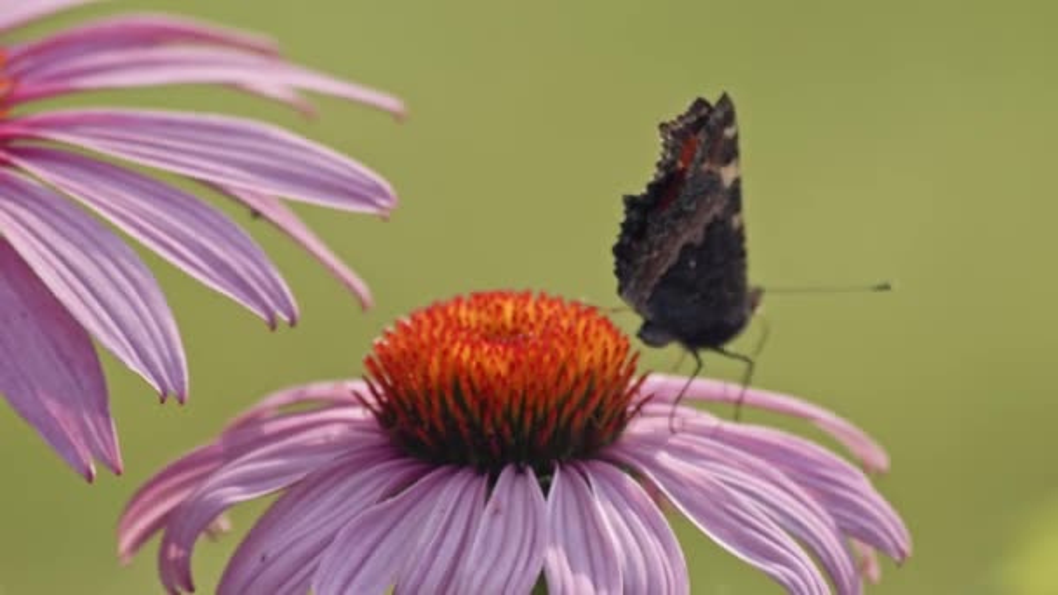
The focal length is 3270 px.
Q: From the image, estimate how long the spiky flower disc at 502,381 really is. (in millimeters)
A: 26
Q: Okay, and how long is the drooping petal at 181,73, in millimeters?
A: 40
